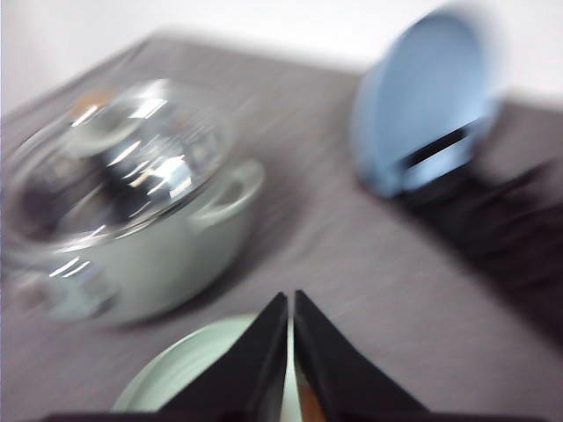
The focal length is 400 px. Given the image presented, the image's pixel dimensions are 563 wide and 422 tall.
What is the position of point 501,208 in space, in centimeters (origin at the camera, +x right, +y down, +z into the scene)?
(25.1, -0.1, 47.1)

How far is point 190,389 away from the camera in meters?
0.074

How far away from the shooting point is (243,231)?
17.03 inches

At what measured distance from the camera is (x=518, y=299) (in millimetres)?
385

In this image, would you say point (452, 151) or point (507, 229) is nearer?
point (507, 229)

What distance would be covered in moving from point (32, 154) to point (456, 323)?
0.485 metres

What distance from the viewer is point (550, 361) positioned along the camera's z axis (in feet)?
1.161

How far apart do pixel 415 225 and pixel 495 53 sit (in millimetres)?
221

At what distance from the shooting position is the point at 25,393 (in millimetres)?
381

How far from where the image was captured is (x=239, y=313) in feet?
1.382

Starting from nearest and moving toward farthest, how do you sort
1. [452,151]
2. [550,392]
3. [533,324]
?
1. [550,392]
2. [533,324]
3. [452,151]

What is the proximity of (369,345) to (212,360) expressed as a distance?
150mm

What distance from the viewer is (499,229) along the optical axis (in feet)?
1.438

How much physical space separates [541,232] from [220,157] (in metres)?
0.352

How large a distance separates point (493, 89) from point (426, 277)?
0.830 ft

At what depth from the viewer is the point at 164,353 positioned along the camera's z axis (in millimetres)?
367

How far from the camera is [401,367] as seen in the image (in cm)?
36.3

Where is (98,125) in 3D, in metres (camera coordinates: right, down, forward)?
(-0.173, -0.077, 0.364)

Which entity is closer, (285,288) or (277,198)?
(285,288)

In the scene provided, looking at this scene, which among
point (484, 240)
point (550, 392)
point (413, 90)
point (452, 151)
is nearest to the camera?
point (550, 392)

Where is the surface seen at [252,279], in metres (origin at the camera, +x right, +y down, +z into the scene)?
(-0.041, 0.078, 0.450)

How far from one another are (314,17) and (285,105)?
0.659ft

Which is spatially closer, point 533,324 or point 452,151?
point 533,324
